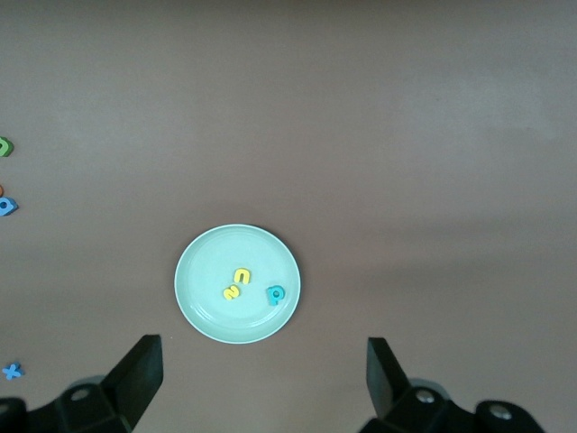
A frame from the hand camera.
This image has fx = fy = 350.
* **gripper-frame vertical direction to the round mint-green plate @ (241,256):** down
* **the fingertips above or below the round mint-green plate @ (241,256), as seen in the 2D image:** below
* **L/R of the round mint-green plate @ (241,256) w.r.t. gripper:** left
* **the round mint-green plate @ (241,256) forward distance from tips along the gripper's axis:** 40 cm
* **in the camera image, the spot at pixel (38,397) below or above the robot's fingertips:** below
